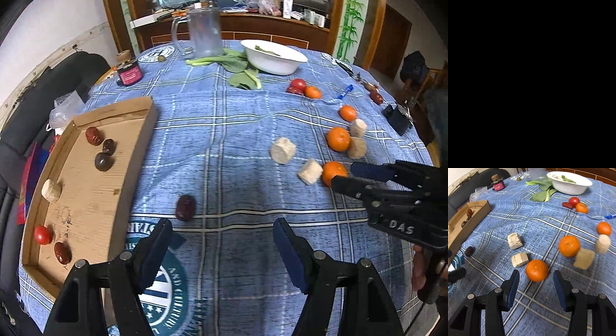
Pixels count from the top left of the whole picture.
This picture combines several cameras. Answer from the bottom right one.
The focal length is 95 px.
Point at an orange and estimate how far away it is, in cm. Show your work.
Pixel: (537, 270)
Endpoints: (525, 270), (548, 270)
Size in pixels = 548 − 525 = 23 px
Real size ≈ 3.4 cm
Distance from the camera = focal length × real size / size in pixels = 95 × 3.4 / 23 = 14.0 cm
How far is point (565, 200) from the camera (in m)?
0.242
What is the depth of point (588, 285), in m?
0.121
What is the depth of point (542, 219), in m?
0.198
